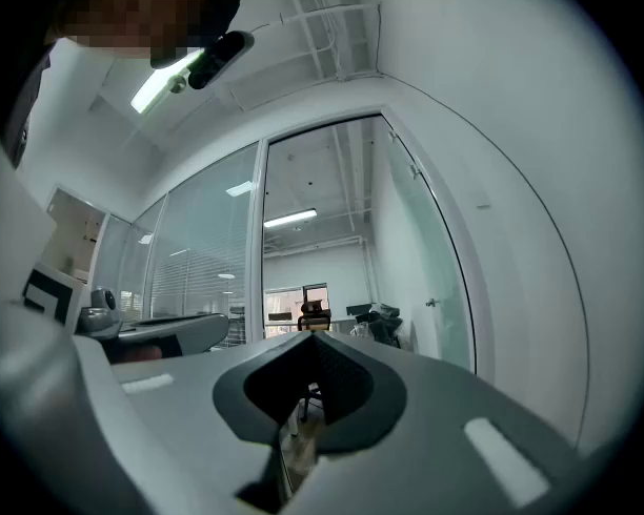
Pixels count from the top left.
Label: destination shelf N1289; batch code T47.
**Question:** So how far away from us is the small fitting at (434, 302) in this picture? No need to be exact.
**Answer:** Approx. 117 cm

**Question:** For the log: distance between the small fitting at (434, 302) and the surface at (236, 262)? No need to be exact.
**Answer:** Approx. 150 cm

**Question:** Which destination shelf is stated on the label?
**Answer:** Shelf N1289.

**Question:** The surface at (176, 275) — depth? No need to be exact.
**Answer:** Approx. 90 cm

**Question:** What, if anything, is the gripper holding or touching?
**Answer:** The gripper does not appear to be holding or touching anything.

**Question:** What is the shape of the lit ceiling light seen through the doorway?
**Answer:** The lit ceiling light has a long, narrow, straight shape.

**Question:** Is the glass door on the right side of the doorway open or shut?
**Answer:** The glass door is open.

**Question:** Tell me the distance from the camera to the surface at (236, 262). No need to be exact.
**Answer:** Approx. 79 cm

